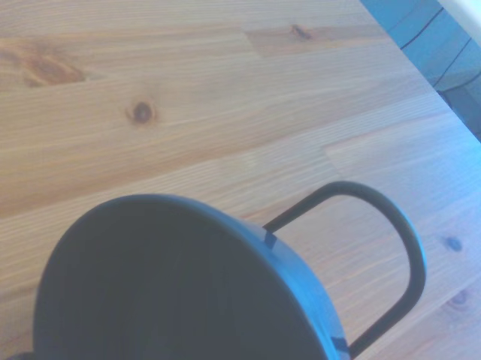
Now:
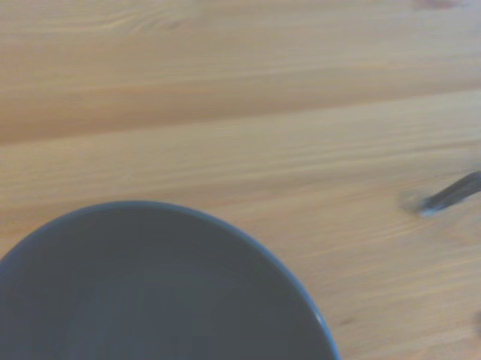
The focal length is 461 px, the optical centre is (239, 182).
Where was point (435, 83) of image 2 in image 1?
[46, 185]
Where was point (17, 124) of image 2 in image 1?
out of view
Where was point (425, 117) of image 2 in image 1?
[24, 236]
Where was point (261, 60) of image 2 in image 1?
out of view
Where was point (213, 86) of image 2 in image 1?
out of view
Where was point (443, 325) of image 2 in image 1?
out of view
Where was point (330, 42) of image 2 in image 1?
out of view
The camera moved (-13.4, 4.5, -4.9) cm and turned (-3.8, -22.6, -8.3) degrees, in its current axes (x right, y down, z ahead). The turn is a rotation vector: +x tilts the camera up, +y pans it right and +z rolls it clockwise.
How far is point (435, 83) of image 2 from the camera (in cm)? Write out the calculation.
Match in image 1: (46, 185)
Lens distortion: small
With the camera's turn undone = (46, 185) rotated by (3.8, 22.6, 8.3) degrees = (241, 142)
Shift in x = 241 - 435 = -194 px
Pixels from centre = 241 - 239 = 2 px
Depth = (focal length * move right - pixels from centre * move ahead) / shift = (461 * (-13.4) - 2 * (-4.9)) / (-194) = (-6177.4 - (-9.8)) / (-194) = -6167.6 / (-194) = 31.8 cm
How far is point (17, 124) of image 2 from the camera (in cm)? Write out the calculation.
Match in image 1: out of view, so can't triangulate
Depth by eye: about 26.9 cm
